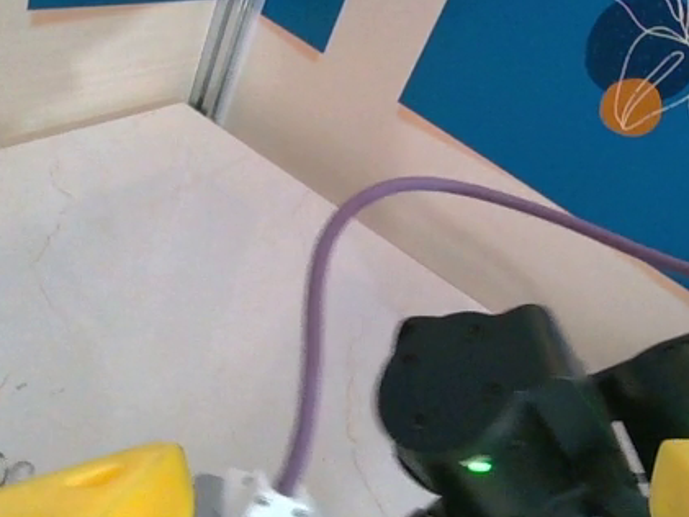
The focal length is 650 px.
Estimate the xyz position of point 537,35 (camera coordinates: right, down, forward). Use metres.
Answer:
(0.202, -0.234, 0.648)

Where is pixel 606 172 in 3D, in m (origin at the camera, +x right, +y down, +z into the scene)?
(0.282, -0.093, 0.666)

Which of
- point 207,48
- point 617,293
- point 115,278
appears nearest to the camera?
point 115,278

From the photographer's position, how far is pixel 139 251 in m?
0.592

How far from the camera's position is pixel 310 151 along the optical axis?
0.839 meters

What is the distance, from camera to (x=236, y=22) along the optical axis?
2.610 ft

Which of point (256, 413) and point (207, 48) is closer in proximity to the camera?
point (256, 413)

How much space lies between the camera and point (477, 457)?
0.650 feet

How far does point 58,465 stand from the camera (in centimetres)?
42.0

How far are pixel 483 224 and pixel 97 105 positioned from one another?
1.489 feet

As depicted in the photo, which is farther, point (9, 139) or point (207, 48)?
point (207, 48)

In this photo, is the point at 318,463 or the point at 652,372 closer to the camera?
the point at 652,372

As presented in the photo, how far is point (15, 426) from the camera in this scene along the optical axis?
43.0 centimetres

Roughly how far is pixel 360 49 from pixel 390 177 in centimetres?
15.6

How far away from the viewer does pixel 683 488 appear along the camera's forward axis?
0.081 meters

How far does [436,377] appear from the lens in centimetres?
22.2

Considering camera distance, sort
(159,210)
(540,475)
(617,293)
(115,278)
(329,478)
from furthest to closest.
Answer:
(617,293), (159,210), (115,278), (329,478), (540,475)

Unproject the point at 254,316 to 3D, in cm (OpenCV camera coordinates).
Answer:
(-7.8, 5.1, 58.1)

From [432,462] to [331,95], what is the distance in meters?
0.649

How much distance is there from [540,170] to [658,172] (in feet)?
0.408

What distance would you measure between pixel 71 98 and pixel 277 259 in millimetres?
272

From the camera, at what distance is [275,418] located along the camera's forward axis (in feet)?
1.654

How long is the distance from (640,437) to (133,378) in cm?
37.1
